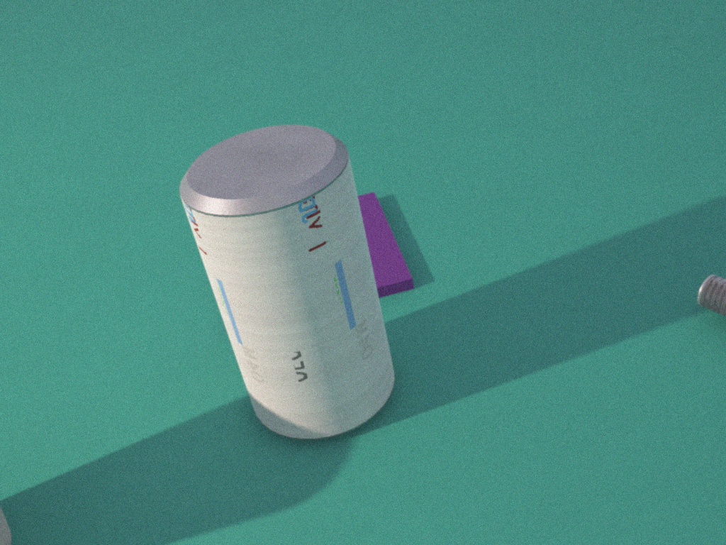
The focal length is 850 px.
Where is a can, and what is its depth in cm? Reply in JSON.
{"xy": [293, 277], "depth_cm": 31.6}
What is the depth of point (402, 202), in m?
0.521
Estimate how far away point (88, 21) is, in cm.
98.1
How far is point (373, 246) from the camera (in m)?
0.474
